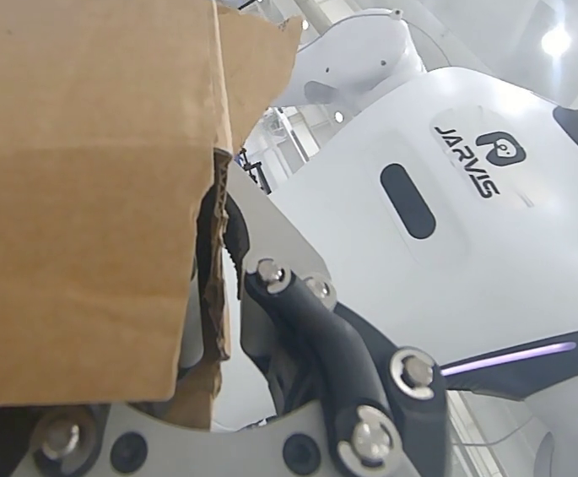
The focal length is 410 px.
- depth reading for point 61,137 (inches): 2.3
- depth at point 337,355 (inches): 3.1
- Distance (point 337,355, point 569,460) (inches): 14.4
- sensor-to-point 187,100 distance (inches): 2.6
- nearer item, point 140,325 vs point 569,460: point 140,325
